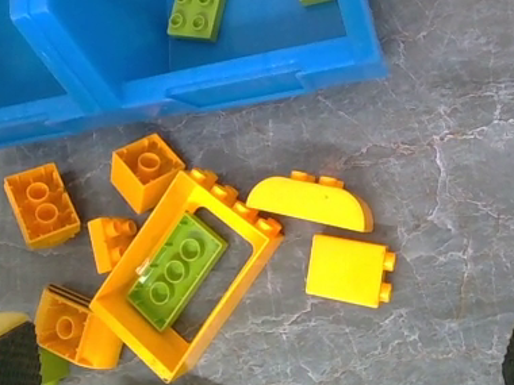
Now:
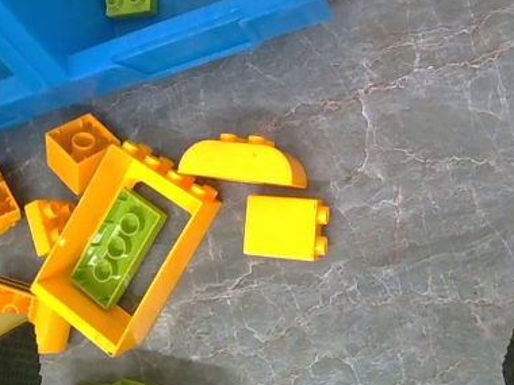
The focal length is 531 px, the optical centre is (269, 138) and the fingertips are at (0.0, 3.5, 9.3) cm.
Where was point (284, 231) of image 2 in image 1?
[348, 274]
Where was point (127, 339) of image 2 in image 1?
[182, 366]
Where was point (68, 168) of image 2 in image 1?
[132, 187]
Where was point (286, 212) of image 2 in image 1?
[351, 255]
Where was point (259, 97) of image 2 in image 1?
[329, 134]
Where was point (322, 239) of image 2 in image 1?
[386, 286]
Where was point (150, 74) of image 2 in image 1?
[204, 107]
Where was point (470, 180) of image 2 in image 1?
out of view
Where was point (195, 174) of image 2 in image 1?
[263, 210]
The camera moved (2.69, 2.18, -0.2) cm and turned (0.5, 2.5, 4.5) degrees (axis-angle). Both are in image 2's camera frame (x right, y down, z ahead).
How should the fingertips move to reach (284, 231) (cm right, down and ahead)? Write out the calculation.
Same point in image 1: (348, 274)
Lens distortion: small
Without the rotation = (348, 274) rotated by (-0.5, -2.5, -4.5) degrees = (335, 272)
Parallax in x = 335 - 284 = 51 px
Pixels from centre = 335 - 269 = 66 px
Depth = (focal length * move right - pixels from centre * move ahead) / parallax = (531 * 2.69 - 66 * (-0.2)) / 51 = (1428.39 - (-13.2)) / 51 = 1441.59 / 51 = 28.3 cm
Right of the camera = (x - centre x) * depth / focal length = (284 - 269) * 28.3 / 531 = 0.8 cm
Down from the camera = (y - centre y) * depth / focal length = (231 - 138) * 28.3 / 531 = 5.0 cm
From the fingertips = (right, down, depth) - fingertips = (0.8, 5.0, 28.3) - (0.0, 3.5, 9.3) = (0.8, 1.5, 19.0) cm
If I closed now, would that point be between the fingertips? no
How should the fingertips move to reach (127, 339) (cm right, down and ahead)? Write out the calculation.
Same point in image 1: (182, 366)
Lens distortion: small
Without the rotation = (182, 366) rotated by (-0.5, -2.5, -4.5) degrees = (176, 380)
Parallax in x = 176 - 127 = 49 px
Pixels from centre = 176 - 269 = -93 px
Depth = (focal length * move right - pixels from centre * move ahead) / parallax = (531 * 2.69 - (-93) * (-0.2)) / 49 = (1428.39 - 18.6) / 49 = 1409.79 / 49 = 28.8 cm
Right of the camera = (x - centre x) * depth / focal length = (127 - 269) * 28.8 / 531 = -7.7 cm
Down from the camera = (y - centre y) * depth / focal length = (339 - 138) * 28.8 / 531 = 10.9 cm
From the fingertips = (right, down, depth) - fingertips = (-7.7, 10.9, 28.8) - (0.0, 3.5, 9.3) = (-7.7, 7.4, 19.5) cm
If I closed now, would that point be between the fingertips? no
